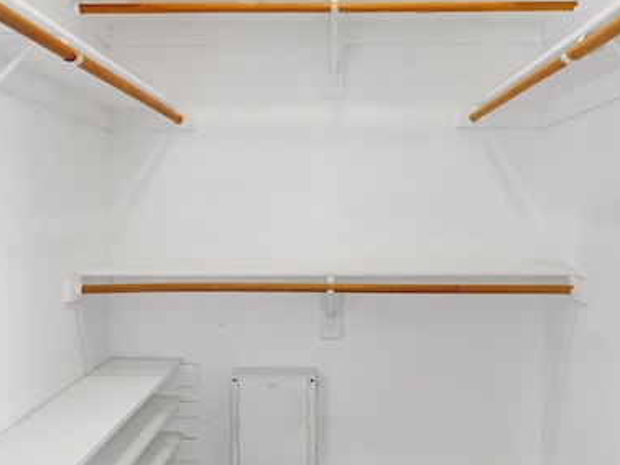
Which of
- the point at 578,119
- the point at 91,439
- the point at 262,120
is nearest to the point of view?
the point at 91,439

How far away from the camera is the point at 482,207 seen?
2.14 metres

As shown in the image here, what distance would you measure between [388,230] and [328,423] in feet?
2.66

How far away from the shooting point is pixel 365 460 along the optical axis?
2197 millimetres

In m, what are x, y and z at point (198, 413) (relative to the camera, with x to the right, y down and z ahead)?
(-0.45, 0.72, 2.22)

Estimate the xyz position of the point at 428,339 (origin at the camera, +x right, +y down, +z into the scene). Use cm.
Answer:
(47, 42, 217)

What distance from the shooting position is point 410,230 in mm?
2157

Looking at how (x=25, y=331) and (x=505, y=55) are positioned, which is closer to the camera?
(x=25, y=331)

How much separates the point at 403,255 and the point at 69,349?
124 cm

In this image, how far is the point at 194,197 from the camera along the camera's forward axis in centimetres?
218

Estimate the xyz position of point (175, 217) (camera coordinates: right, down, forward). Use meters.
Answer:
(-0.54, -0.06, 2.18)

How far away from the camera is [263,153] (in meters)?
2.16

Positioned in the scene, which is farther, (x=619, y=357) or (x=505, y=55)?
(x=505, y=55)

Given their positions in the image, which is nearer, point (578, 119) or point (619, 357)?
point (619, 357)

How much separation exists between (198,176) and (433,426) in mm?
1372

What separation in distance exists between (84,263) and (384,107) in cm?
127

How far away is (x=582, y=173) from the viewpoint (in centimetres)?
178

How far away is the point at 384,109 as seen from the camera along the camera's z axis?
83.9 inches

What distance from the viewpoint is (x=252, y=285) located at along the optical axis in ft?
5.99

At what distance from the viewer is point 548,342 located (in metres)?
2.09

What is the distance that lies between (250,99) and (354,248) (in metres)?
0.73

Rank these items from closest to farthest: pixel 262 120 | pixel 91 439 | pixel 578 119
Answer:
pixel 91 439, pixel 578 119, pixel 262 120

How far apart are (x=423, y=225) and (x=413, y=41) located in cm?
73
